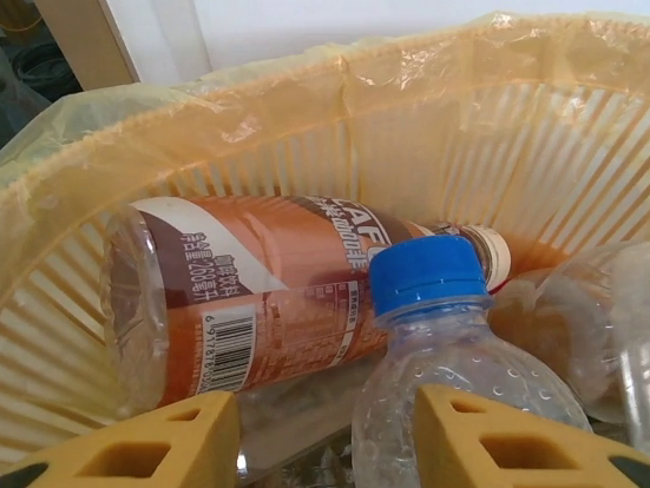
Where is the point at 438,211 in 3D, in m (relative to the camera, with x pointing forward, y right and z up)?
(0.208, 0.051, 0.015)

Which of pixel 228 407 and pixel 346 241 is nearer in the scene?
pixel 228 407

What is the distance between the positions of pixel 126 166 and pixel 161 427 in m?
0.08

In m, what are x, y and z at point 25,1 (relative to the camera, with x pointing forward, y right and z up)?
(1.933, -1.293, 1.046)

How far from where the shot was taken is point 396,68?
143 mm

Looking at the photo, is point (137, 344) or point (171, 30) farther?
point (171, 30)

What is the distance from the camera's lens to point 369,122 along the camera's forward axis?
0.505 ft

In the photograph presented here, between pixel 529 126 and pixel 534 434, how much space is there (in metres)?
0.13

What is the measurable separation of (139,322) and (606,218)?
0.18 meters

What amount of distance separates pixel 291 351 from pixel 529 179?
12.8cm

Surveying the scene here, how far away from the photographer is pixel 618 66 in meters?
0.15

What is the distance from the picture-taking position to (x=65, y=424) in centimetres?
13.0

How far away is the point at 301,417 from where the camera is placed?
0.16m

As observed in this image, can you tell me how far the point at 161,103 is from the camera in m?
0.12

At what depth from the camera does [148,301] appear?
0.11m

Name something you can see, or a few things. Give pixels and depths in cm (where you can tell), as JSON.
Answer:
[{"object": "clear blue-capped bottle", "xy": [441, 349]}, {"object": "brown-labelled bottle", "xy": [276, 302], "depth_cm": 11.8}]

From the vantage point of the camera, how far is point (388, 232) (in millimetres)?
153

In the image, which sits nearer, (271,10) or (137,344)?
(137,344)
